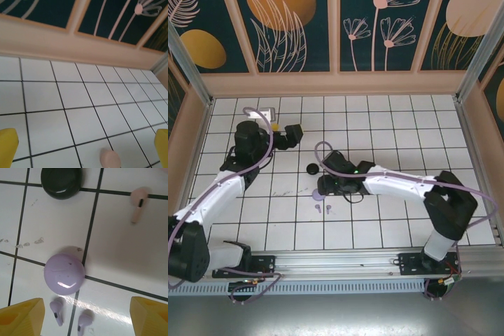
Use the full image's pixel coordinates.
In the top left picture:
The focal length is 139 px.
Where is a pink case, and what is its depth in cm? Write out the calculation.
Position in the image: (110, 158)
Opposite edges: (99, 158), (119, 158)
Size in the image = 119 - 99 = 20 px
Physical size ≈ 4.9 cm
Distance from the camera = focal length * physical size / size in the image = 139 * 4.9 / 20 = 34.1 cm
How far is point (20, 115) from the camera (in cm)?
32.1
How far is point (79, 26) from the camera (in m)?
0.465
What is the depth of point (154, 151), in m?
0.416
